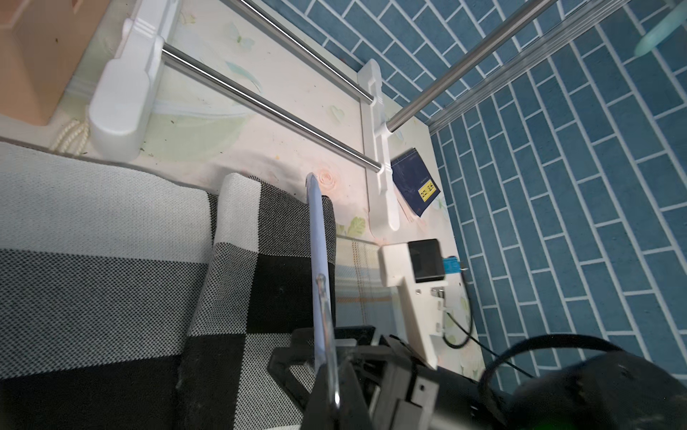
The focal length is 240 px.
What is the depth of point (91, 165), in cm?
20.0
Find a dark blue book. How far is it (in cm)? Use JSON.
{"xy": [418, 189], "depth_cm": 58.3}
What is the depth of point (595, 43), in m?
0.511
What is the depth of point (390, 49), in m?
0.561
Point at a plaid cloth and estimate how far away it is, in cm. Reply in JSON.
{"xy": [146, 317], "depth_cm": 19.3}
